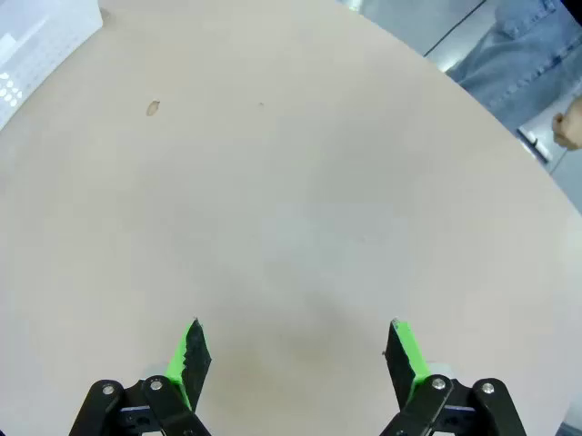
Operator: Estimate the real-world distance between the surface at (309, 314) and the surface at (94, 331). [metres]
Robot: 0.17
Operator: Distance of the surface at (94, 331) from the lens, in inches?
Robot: 9
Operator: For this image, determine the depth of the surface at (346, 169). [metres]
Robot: 0.27
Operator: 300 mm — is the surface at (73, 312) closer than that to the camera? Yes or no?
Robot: Yes
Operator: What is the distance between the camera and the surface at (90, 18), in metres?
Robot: 0.24
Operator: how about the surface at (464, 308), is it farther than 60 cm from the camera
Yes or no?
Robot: No
